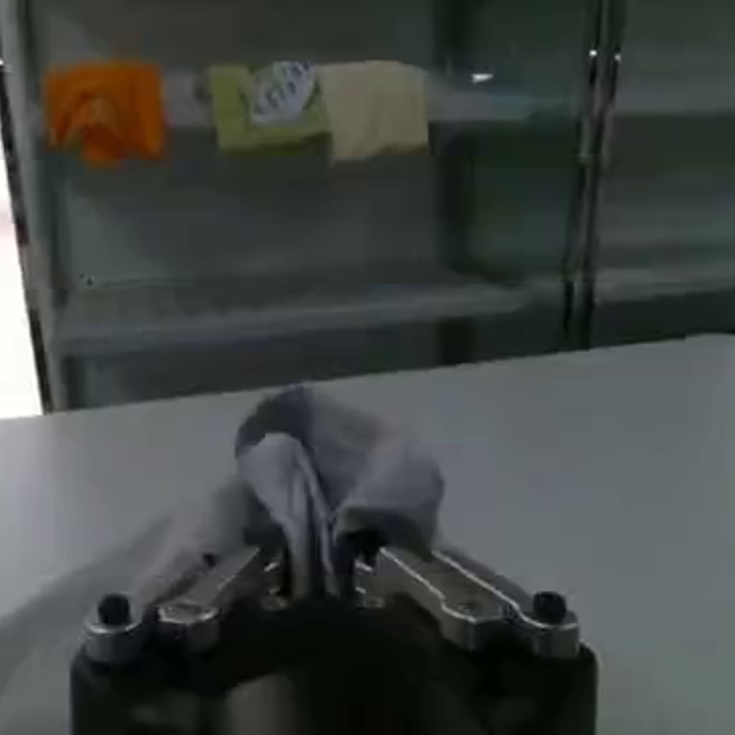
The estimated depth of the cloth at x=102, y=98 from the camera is 1014 mm.
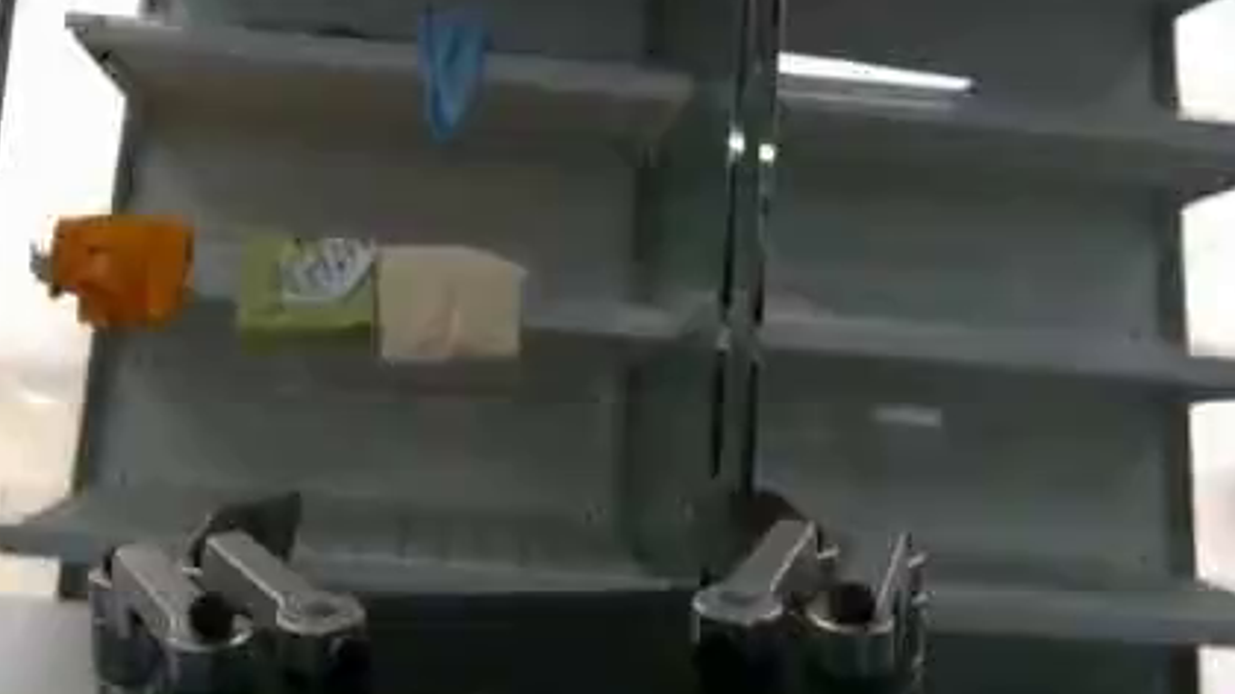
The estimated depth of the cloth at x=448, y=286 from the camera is 1320 mm.
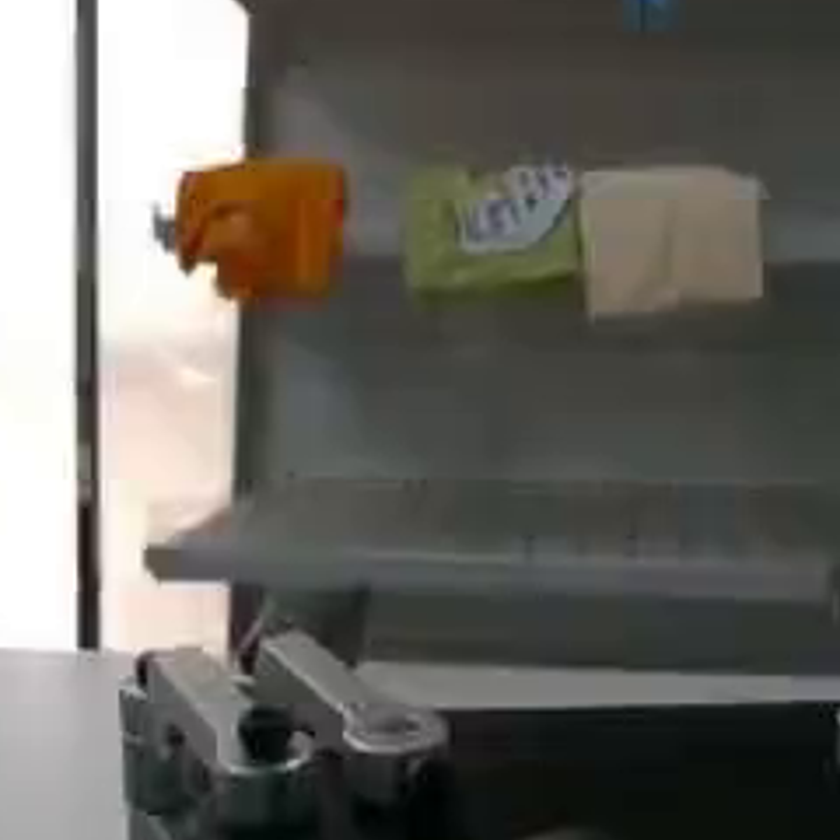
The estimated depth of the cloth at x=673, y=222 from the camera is 1233 mm.
